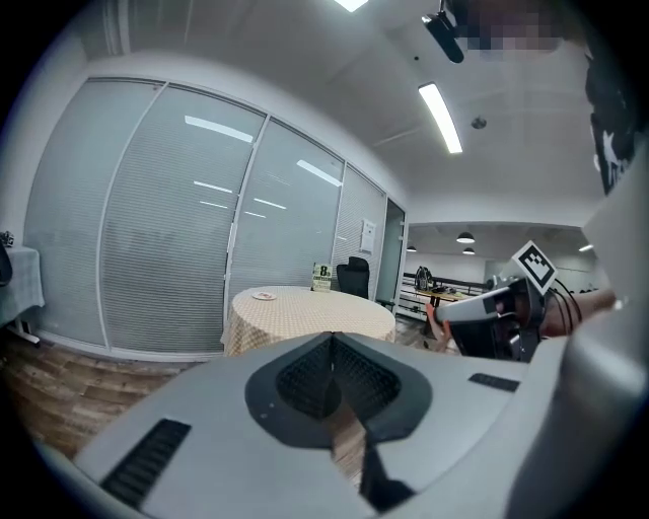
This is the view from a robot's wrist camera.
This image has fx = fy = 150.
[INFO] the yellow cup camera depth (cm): not found
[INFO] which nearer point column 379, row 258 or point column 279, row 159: point column 279, row 159
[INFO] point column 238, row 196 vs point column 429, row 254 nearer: point column 238, row 196
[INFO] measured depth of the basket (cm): not found
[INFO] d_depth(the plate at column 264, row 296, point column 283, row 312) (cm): 19
